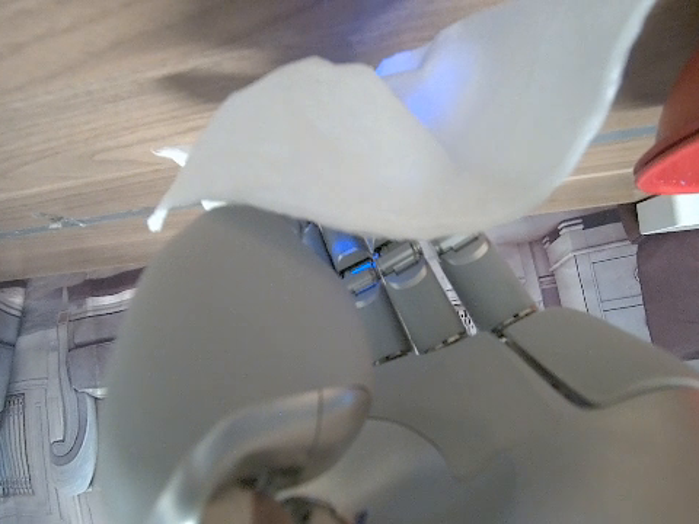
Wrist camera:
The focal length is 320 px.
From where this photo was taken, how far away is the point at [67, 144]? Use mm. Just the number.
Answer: 191
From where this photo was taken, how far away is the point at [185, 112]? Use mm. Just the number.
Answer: 171
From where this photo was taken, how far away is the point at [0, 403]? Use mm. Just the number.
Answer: 644
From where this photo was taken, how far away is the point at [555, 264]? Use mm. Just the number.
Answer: 511
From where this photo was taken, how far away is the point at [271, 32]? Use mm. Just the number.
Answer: 128
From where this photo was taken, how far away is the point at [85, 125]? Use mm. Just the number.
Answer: 175
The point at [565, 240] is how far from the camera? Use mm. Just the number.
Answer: 510
